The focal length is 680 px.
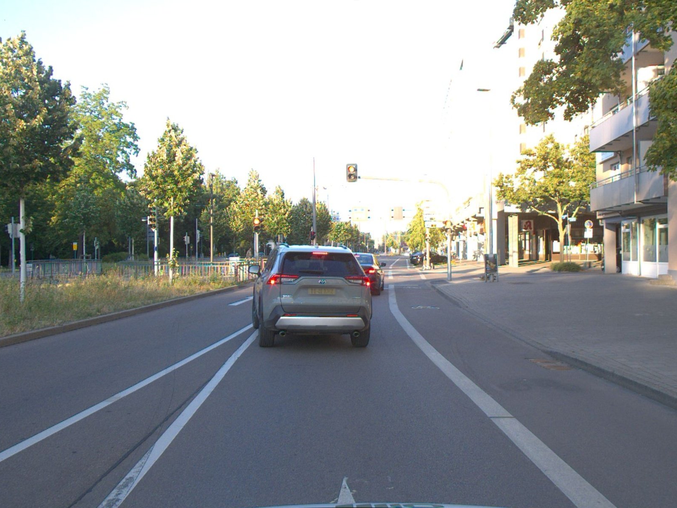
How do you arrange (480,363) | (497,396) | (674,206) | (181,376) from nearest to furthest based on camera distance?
(497,396) < (181,376) < (480,363) < (674,206)

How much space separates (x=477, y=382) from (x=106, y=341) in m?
6.58

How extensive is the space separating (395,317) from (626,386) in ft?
28.7

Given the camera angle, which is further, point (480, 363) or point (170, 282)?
point (170, 282)

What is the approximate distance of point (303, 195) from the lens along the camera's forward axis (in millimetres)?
72702

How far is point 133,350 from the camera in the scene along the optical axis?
10820 millimetres

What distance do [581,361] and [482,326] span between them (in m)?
5.26

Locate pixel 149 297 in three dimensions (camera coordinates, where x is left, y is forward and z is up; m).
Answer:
(5.34, 19.42, -1.17)

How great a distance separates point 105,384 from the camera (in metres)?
8.13

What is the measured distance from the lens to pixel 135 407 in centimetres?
689

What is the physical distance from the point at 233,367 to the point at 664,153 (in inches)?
404

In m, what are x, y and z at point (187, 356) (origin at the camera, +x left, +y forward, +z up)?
(2.27, 10.33, -1.47)

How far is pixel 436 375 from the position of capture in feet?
29.4

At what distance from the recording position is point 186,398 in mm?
7398

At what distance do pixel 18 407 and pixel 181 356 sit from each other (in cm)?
354

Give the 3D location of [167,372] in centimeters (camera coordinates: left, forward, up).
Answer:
(224, 901, -148)

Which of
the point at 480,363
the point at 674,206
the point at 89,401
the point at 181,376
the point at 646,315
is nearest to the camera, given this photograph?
the point at 89,401

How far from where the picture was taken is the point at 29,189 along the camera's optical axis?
631 inches

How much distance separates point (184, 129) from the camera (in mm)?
26667

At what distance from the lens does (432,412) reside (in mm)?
6840

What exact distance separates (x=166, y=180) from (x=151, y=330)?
14355 millimetres

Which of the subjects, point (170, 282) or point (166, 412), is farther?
point (170, 282)

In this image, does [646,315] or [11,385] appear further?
[646,315]
